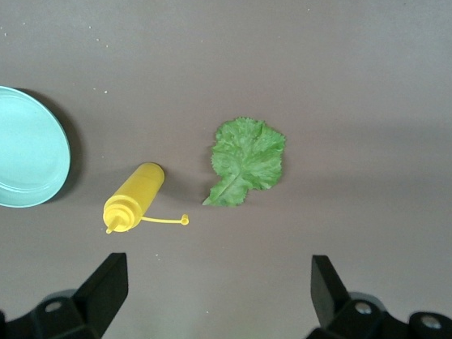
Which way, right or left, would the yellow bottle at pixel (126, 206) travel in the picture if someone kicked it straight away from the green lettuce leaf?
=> left
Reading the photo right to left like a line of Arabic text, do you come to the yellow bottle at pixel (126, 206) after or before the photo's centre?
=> after
